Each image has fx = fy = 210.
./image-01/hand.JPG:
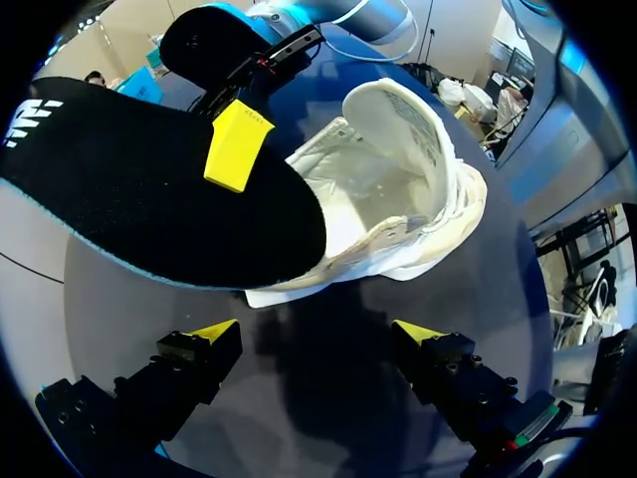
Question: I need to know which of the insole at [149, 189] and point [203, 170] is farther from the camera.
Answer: Point [203, 170] is further away.

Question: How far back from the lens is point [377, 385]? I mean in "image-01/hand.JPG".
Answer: It's about 16.8 cm away.

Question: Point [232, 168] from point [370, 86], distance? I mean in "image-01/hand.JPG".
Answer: 7.3 cm or so.

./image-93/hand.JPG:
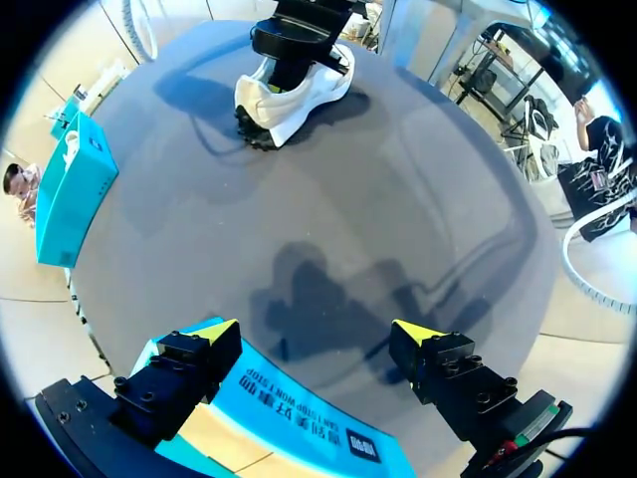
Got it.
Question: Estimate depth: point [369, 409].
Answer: 24.1 cm, roughly.

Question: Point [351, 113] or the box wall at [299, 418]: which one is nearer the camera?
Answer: The closer one is the box wall at [299, 418].

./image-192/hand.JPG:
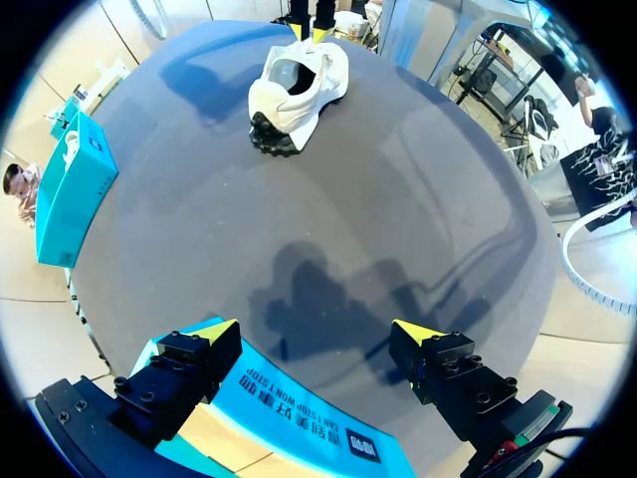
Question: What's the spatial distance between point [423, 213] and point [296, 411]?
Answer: I get 31.7 cm.

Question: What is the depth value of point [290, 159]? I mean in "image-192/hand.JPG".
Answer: About 29.8 cm from the camera.

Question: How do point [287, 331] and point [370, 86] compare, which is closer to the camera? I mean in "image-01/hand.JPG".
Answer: It's point [370, 86].

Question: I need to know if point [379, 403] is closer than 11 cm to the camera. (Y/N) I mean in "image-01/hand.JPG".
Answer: N.

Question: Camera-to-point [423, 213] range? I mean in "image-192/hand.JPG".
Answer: Its depth is about 28.9 cm.

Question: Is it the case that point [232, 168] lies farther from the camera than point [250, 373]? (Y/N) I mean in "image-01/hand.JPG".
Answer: N.

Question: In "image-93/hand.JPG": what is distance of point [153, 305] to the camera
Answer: Looks like 25.9 cm.

